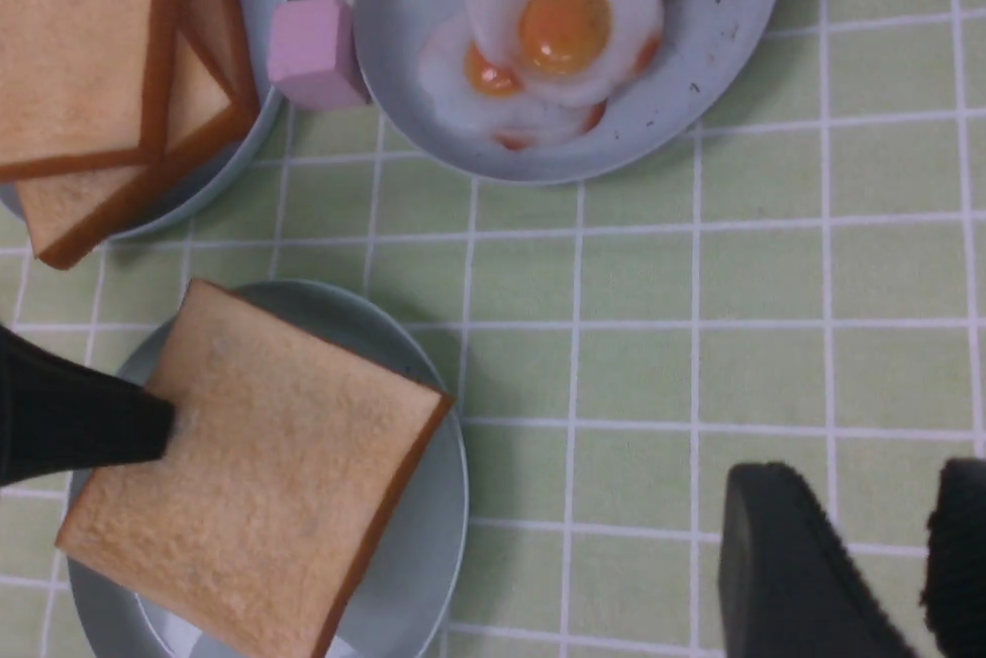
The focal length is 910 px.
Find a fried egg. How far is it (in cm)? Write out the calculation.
Location: (564, 9)
Edge pixels: (463, 0), (659, 44)
Apparent size = √((659 − 463)² + (44 − 0)²) = 201 px
True size ≈ 8.6 cm
Distance from the camera = focal length × true size ÷ apparent size = 910 × 8.6 ÷ 201 = 38.9 cm
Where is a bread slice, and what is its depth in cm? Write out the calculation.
Location: (231, 530)
Edge pixels: (180, 616), (319, 340)
Apparent size = √((319 − 180)² + (616 − 340)²) = 309 px
True size ≈ 11.8 cm
Distance from the camera = focal length × true size ÷ apparent size = 910 × 11.8 ÷ 309 = 34.8 cm
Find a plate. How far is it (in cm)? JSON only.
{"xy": [699, 14], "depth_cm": 38.3}
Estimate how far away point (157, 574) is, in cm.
35.6
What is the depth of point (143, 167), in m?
0.413
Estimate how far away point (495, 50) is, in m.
0.391
